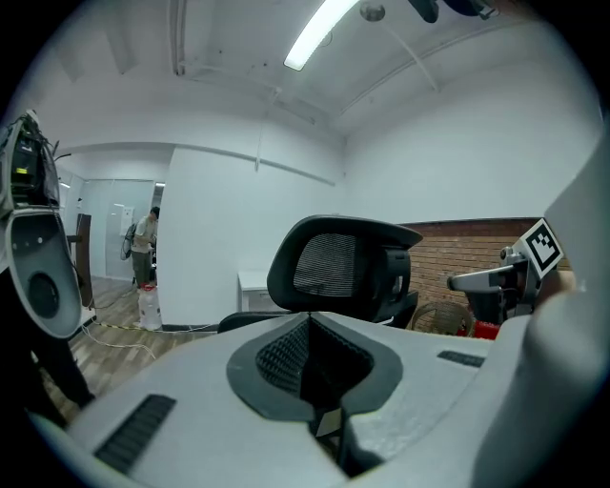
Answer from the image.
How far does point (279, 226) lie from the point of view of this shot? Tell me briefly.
1.85m or so.

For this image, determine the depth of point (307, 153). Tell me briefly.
The depth is 1.98m.

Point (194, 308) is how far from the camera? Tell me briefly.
Close to 1.33m.

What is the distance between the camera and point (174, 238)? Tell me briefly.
Its depth is about 1.24m.

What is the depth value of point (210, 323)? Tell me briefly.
1.41m, roughly.

